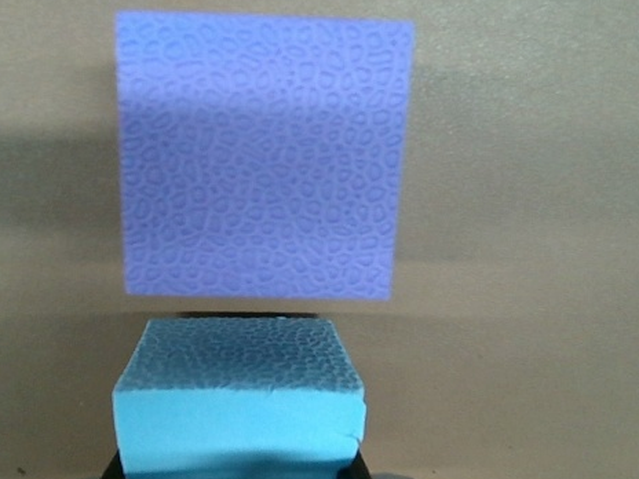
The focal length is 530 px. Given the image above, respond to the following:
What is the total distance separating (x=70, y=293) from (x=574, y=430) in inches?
7.46

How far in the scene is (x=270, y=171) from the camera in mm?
121

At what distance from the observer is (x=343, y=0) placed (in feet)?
0.529

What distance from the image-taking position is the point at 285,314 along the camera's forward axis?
0.184 meters

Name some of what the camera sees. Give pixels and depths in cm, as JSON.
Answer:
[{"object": "small light sky-blue matte cube", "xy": [240, 457], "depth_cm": 12.4}]

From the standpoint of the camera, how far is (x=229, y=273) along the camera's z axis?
0.412 feet

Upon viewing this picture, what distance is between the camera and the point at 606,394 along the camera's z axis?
201 millimetres

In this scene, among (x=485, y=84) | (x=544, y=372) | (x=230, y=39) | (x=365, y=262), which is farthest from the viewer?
(x=544, y=372)

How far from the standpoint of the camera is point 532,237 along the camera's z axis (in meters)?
0.184

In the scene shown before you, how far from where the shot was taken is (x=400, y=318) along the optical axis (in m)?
0.186

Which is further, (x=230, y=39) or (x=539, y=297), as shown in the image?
(x=539, y=297)

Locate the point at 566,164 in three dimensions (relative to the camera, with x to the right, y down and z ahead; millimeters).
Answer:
(80, -24, 180)

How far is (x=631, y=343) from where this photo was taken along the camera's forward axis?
19.7cm

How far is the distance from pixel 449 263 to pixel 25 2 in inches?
6.09

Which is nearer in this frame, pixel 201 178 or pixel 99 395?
pixel 201 178

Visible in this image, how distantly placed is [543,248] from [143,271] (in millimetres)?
133

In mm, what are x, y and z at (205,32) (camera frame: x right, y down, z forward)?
(-24, -43, 110)

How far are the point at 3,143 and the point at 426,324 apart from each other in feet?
0.495
